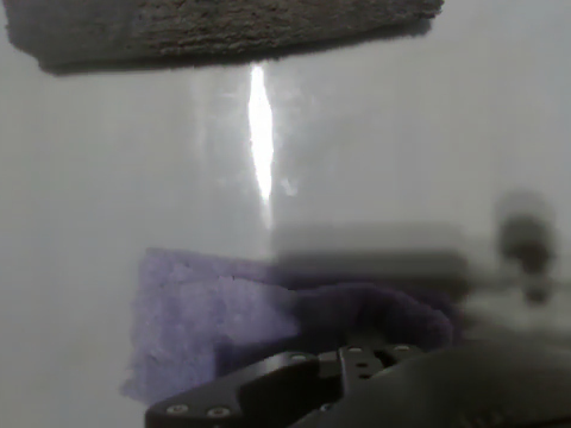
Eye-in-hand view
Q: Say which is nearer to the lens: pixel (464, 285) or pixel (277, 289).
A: pixel (277, 289)
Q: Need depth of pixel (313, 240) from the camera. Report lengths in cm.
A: 27.0
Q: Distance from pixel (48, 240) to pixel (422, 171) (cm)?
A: 19.0
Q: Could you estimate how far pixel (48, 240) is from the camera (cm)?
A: 26.6
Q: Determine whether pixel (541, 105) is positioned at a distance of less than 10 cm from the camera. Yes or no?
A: no
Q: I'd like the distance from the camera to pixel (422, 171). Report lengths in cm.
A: 27.0
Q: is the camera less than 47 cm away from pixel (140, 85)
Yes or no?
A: yes
